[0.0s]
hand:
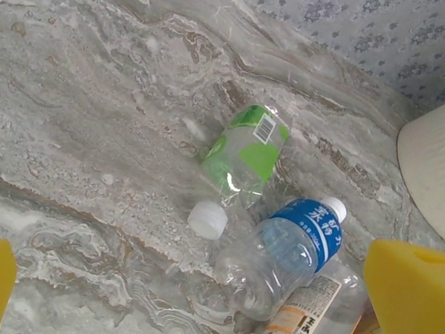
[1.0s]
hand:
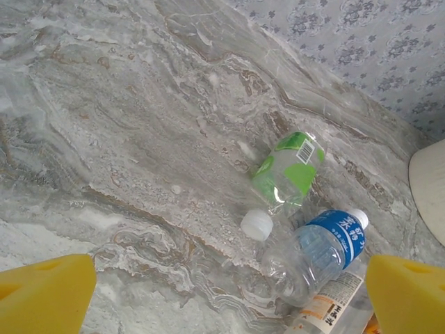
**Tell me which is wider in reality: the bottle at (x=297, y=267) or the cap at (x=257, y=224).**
the bottle

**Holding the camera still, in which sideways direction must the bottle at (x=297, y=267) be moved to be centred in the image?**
left

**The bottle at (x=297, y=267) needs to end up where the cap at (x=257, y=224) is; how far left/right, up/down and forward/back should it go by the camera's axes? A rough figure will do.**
5 cm left, 6 cm up and 4 cm back

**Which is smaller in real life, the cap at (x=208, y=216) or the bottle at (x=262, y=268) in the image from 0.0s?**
the cap

